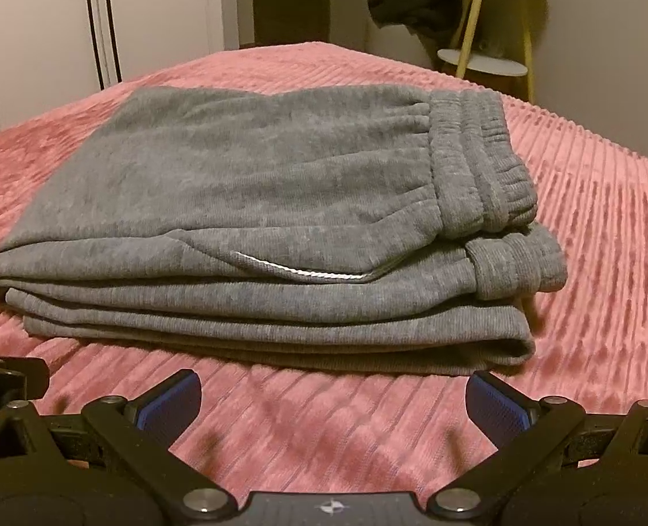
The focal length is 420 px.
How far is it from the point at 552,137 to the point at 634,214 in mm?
155

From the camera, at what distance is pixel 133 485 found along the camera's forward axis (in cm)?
5.5

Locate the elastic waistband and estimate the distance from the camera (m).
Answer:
(487, 161), 0.223 m

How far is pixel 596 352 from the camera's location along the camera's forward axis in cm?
19.5

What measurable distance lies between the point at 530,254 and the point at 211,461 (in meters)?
0.178

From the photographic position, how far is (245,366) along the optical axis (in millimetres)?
213

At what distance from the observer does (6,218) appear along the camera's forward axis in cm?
33.8

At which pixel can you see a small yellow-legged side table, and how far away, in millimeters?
[469,27], 1449 millimeters

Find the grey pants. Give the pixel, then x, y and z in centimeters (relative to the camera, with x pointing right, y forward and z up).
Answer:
[268, 220], at (-3.0, 22.4, 2.2)

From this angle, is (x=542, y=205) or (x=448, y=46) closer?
(x=542, y=205)

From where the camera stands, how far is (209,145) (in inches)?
11.68

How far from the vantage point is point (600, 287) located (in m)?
0.231

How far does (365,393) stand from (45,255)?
0.648 feet

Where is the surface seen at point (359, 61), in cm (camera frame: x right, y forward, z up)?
(5.6, 63.1, 32.5)

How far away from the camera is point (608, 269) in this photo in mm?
244

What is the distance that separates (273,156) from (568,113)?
80.84 inches

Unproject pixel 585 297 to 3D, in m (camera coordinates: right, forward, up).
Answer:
(0.160, 0.227, -0.021)

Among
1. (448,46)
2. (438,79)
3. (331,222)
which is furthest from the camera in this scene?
(448,46)

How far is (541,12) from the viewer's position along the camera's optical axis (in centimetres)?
161.2

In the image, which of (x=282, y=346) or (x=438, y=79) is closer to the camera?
(x=282, y=346)
